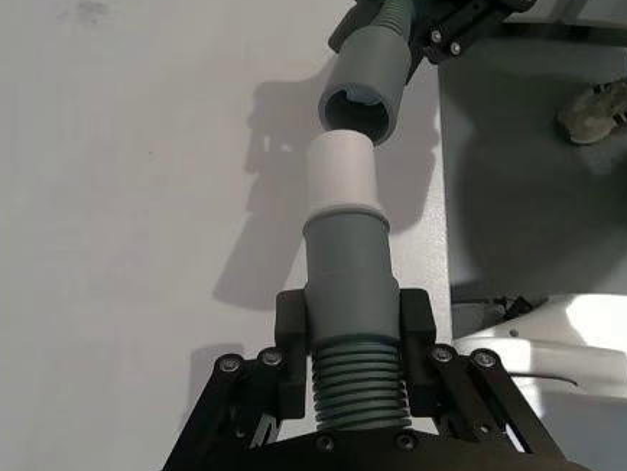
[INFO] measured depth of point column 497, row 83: 48.1 inches
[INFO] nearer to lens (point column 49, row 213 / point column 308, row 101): point column 49, row 213
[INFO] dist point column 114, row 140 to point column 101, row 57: 2.3 inches
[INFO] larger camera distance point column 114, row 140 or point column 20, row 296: point column 114, row 140
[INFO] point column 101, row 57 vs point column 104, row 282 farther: point column 101, row 57
